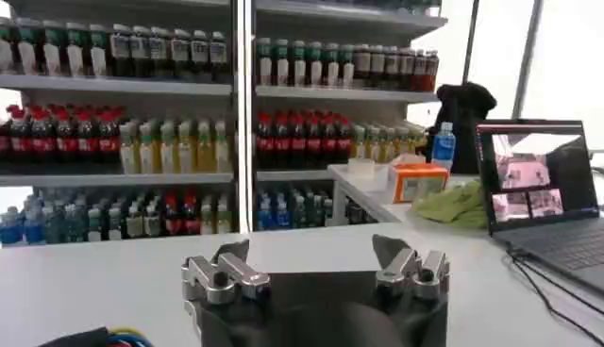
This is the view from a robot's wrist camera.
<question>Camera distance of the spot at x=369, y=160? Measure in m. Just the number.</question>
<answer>1.178</answer>
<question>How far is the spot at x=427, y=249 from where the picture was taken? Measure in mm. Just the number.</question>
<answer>582</answer>
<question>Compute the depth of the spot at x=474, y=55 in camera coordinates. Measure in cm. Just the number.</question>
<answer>208.5</answer>
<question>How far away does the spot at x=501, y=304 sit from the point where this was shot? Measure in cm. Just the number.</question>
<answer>43.2</answer>
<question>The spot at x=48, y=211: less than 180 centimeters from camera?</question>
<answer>Yes.</answer>
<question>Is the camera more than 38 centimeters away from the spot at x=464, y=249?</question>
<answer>Yes.</answer>
